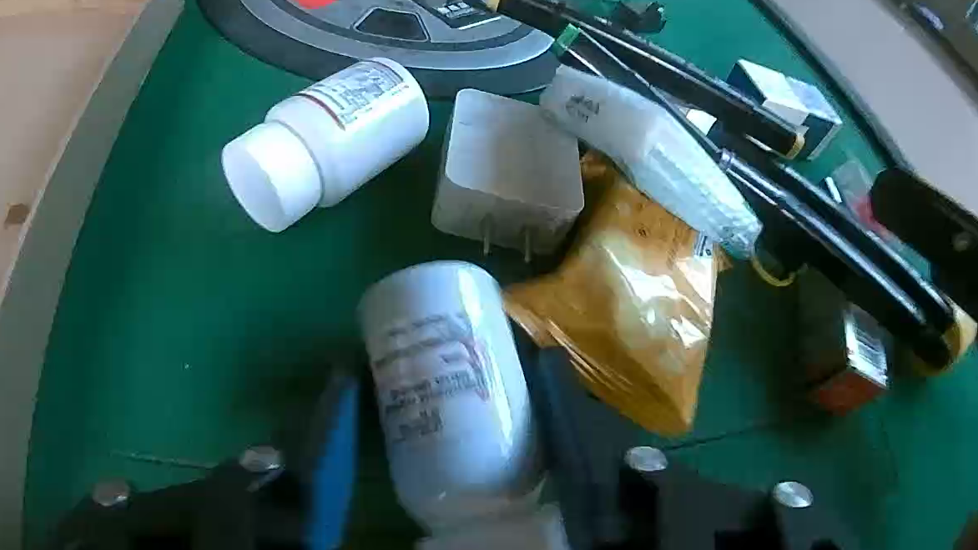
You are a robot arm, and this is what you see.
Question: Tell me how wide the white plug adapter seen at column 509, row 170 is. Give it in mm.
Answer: roughly 45 mm

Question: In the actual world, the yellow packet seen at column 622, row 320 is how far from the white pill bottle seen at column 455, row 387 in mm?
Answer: roughly 51 mm

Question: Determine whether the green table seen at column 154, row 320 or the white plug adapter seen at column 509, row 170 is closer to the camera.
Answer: the green table

